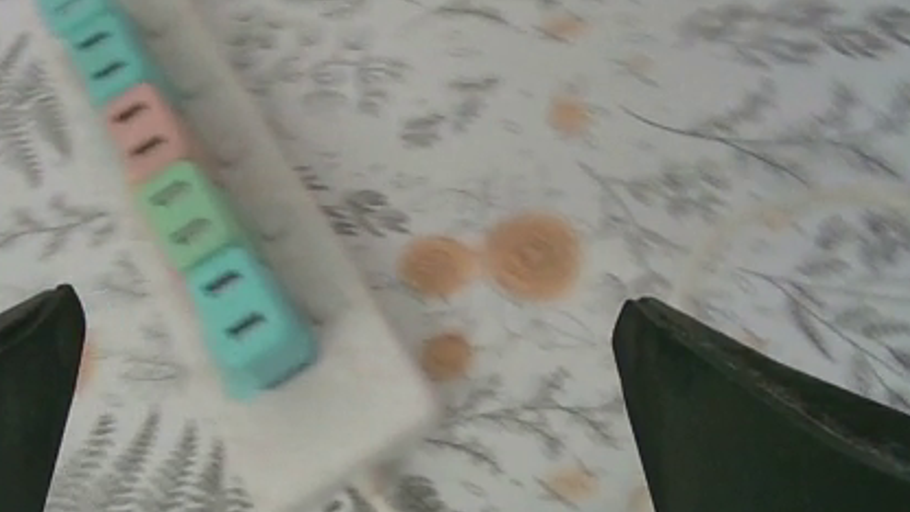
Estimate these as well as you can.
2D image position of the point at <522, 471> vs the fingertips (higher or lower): lower
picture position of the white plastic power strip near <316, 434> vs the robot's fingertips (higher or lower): lower
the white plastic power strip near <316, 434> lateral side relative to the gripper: left
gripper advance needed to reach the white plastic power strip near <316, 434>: 58mm
